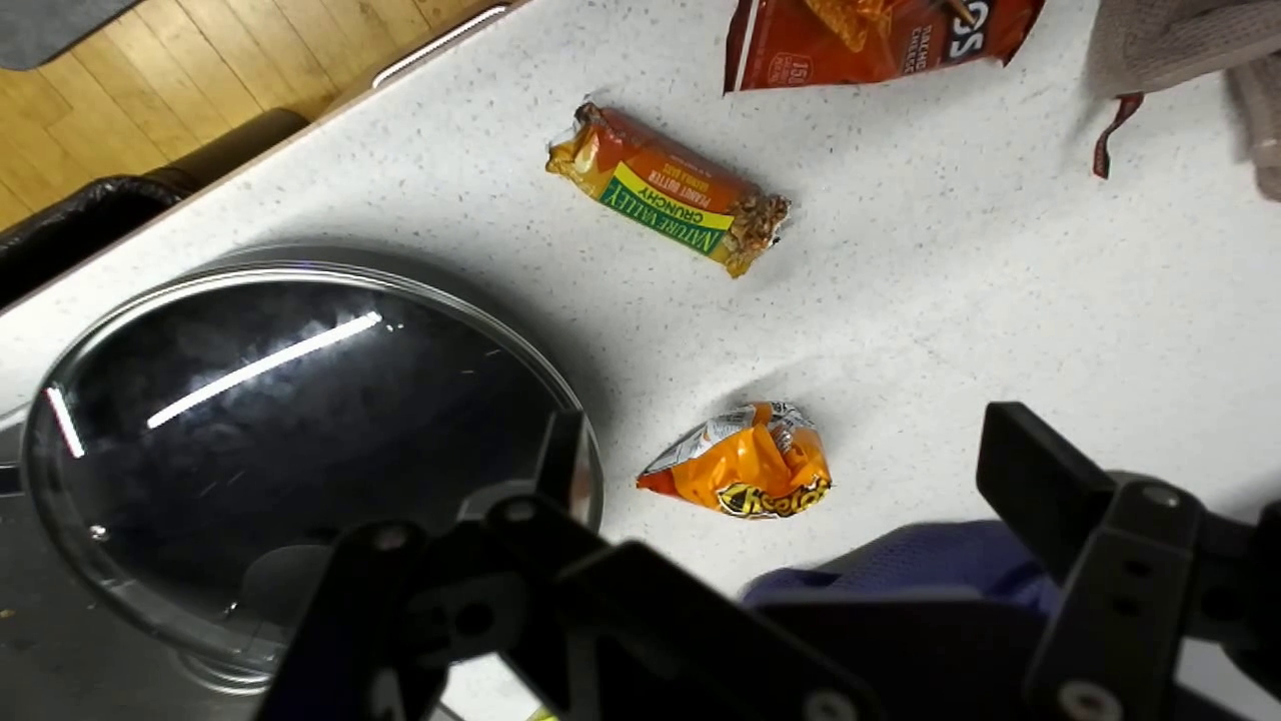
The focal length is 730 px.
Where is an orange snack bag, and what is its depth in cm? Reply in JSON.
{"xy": [766, 465], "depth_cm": 42.2}
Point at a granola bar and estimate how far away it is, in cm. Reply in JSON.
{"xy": [666, 190], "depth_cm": 34.9}
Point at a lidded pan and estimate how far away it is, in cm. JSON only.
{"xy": [301, 432], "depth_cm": 40.4}
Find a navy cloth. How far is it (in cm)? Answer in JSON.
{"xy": [931, 555], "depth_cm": 53.4}
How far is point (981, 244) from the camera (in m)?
0.42
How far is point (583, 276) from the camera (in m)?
0.40
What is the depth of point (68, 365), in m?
0.35
